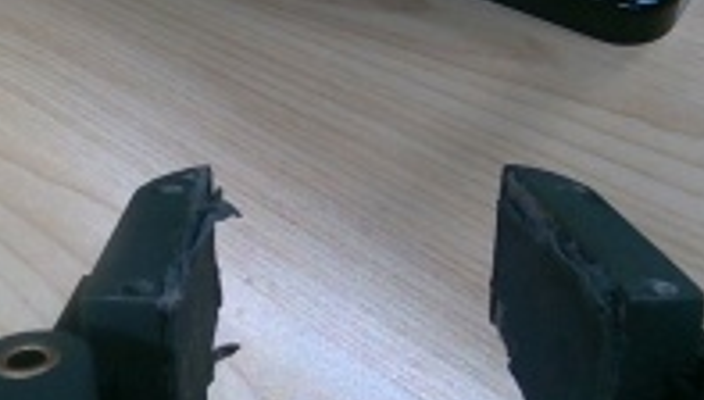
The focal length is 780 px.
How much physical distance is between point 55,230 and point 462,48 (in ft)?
0.38

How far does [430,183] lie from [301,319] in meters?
0.04

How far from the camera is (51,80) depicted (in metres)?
0.22

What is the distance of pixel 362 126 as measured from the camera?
0.648 ft

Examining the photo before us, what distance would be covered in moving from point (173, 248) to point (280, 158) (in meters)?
0.12

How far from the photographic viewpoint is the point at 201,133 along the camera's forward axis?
0.20 m

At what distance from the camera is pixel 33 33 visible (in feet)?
0.75

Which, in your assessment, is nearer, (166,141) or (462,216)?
(462,216)

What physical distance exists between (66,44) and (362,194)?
0.11 m

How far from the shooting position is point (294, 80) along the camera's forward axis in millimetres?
208

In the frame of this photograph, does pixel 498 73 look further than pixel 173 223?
Yes

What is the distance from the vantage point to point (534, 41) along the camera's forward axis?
206 millimetres

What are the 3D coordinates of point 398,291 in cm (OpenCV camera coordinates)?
(1.0, 2.0, 17.3)

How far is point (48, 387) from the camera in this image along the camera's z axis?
0.209 ft

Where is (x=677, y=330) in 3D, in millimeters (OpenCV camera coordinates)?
(30, 12, 74)

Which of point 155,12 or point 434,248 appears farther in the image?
point 155,12

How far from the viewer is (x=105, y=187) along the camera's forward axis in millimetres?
197

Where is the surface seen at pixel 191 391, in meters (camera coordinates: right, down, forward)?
(-0.016, 0.019, 0.078)

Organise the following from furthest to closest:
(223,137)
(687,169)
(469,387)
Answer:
(223,137), (687,169), (469,387)

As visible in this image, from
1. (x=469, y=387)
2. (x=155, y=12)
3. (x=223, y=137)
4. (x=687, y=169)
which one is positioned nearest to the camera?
(x=469, y=387)

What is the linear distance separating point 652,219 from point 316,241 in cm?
7.5

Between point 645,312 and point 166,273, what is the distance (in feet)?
0.15

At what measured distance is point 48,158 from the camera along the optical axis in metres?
0.20
